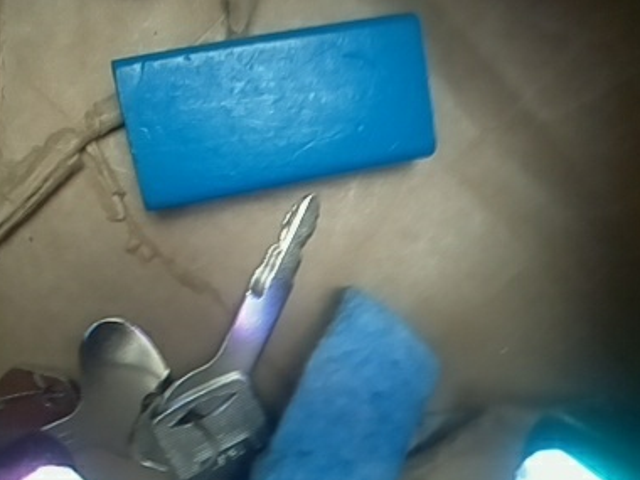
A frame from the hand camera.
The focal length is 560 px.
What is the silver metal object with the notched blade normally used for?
opening a lock
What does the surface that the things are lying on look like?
a beige or tan surface
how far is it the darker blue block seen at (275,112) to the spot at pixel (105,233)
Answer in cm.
4.6 centimetres
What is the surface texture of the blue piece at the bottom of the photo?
soft and fuzzy
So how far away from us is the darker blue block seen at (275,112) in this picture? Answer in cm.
11.0 centimetres
